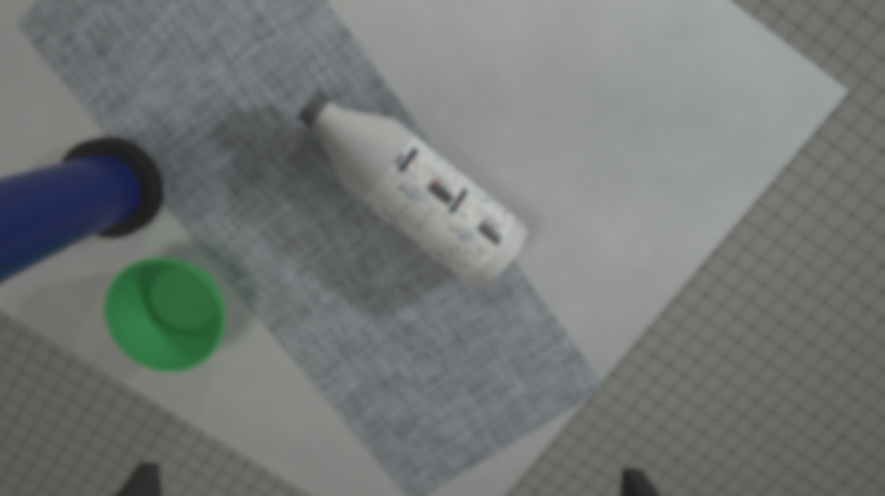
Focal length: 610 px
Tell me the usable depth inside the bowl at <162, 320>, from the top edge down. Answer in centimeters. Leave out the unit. 4.5
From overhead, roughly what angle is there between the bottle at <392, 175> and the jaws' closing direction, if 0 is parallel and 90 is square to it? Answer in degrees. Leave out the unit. 38
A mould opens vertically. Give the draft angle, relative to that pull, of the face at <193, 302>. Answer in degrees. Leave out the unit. 90
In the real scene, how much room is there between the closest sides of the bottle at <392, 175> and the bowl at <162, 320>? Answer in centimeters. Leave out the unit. 14.0
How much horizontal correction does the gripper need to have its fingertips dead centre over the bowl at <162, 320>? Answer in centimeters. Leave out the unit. 23.9
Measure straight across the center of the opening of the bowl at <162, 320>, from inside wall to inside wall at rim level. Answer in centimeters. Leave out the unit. 9.9
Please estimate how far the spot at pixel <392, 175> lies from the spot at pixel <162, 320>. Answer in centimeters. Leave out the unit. 27.4
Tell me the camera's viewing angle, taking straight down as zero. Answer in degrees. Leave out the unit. 16
